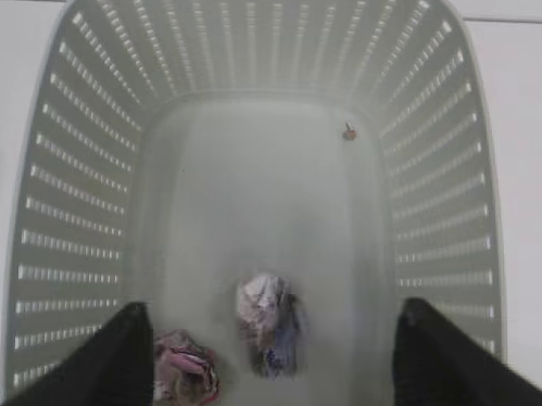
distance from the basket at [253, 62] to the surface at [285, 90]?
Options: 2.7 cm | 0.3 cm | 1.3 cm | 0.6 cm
2.7 cm
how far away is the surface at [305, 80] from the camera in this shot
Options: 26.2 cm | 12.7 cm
26.2 cm
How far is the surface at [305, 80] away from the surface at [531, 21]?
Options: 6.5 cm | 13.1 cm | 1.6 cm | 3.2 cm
13.1 cm
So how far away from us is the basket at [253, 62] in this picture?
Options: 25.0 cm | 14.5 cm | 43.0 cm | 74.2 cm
25.0 cm
